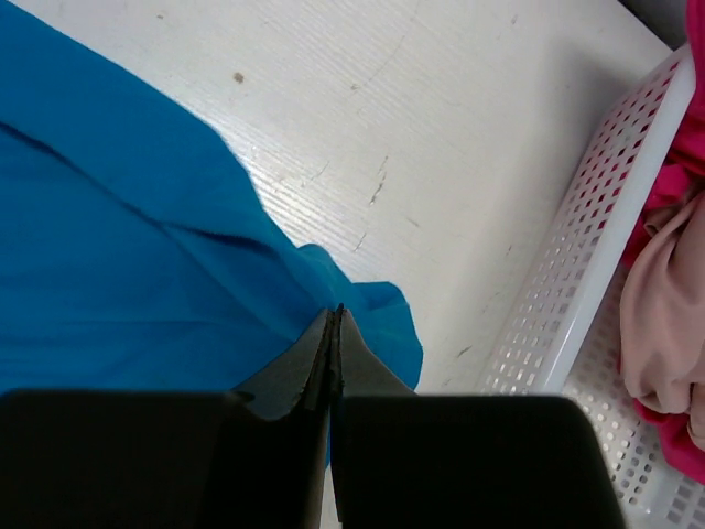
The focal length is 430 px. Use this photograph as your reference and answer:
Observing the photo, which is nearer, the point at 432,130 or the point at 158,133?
the point at 158,133

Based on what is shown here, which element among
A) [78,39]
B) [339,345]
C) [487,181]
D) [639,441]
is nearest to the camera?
[339,345]

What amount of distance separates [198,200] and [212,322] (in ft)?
0.25

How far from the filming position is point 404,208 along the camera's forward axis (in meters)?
0.29

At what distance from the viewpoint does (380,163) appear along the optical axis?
288mm

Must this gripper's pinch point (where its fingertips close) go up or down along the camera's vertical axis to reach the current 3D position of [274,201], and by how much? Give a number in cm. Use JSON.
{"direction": "up", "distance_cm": 6.1}

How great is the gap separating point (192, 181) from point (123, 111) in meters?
0.06

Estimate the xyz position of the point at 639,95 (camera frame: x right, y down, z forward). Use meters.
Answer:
(0.179, -0.110, 0.266)

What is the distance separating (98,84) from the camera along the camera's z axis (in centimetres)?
24.8

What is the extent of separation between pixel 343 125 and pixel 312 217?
64 mm

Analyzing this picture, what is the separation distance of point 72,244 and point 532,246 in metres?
0.31

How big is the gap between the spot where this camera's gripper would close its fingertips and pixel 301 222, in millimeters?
139

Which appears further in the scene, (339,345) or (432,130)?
(432,130)

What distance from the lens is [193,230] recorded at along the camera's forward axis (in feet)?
0.87

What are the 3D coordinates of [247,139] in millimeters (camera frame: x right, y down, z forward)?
(-66, -82, 269)

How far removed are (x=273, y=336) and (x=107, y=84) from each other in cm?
17.9

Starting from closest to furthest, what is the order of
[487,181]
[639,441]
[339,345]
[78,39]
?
[339,345] → [78,39] → [487,181] → [639,441]

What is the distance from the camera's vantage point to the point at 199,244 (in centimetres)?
26.7

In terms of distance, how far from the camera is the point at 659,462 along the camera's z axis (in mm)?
343

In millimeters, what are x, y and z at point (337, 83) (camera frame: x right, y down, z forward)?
(-10, -122, 280)

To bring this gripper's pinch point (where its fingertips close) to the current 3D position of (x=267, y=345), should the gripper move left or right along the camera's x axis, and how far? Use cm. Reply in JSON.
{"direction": "left", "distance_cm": 4.9}

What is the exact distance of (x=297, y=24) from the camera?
0.898 ft

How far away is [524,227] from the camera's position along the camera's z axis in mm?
313

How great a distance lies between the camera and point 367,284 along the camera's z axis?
28.5 centimetres

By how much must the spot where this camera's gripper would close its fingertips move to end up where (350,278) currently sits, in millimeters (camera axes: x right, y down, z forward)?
(5, -12, 136)

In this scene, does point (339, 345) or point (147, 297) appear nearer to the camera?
point (339, 345)

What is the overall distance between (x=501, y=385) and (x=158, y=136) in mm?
256
